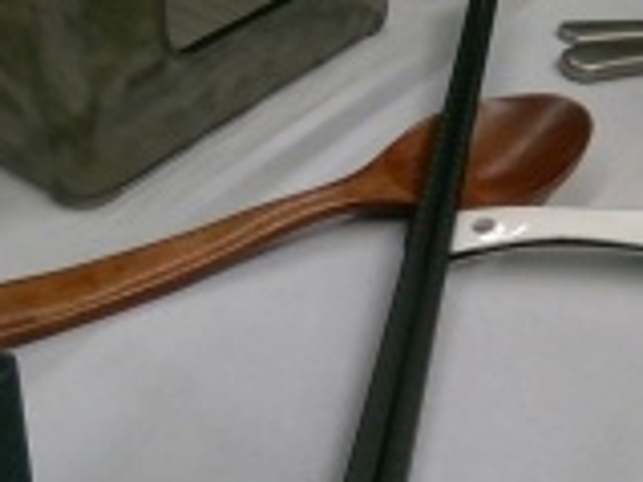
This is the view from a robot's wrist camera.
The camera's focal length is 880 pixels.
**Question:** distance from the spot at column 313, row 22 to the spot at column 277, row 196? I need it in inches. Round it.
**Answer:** 3 inches

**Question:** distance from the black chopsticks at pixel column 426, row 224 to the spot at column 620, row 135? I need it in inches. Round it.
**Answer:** 4 inches

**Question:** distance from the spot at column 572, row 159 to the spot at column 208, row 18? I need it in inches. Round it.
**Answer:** 6 inches

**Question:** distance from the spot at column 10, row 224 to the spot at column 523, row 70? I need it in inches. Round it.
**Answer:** 7 inches

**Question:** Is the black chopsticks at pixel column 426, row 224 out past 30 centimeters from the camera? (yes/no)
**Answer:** no

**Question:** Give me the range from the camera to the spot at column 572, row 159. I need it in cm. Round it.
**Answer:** 25 centimeters

